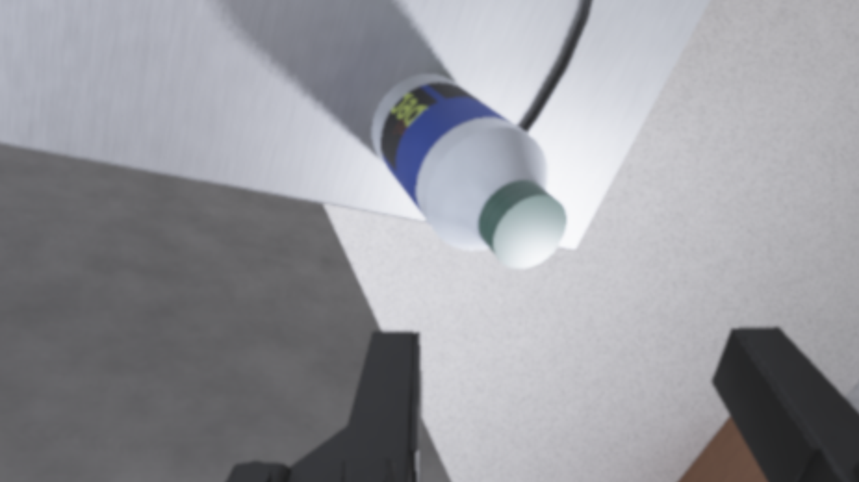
The side of the gripper that the point at <333, 154> is on is the left.
In the gripper's forward direction, the gap from the tips to the bottle located at <468, 171> measures 0.114 m.
In the photo, the bottle located at <468, 171> is found to the left of the gripper.
